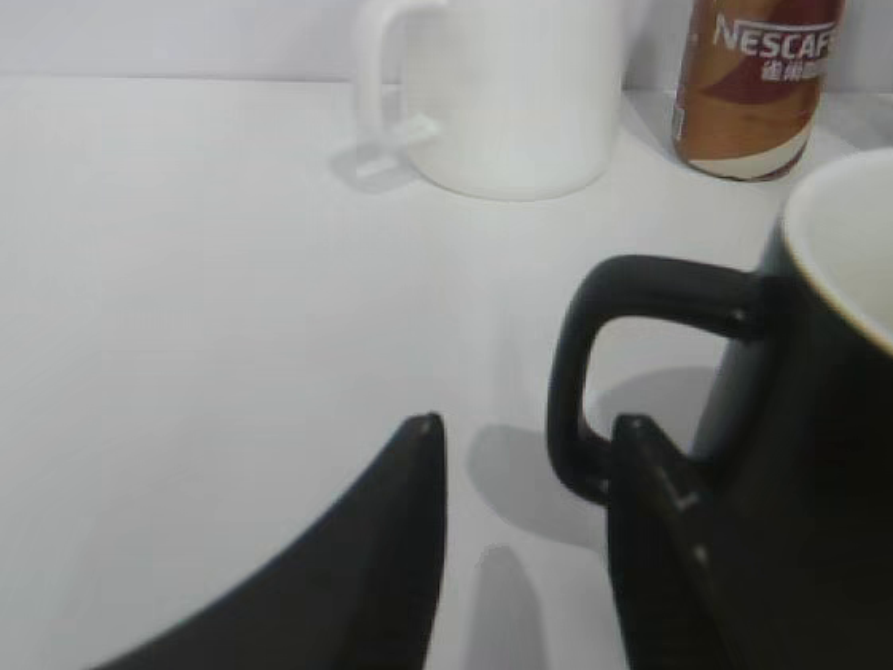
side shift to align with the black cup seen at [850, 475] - 4.3 cm to the right
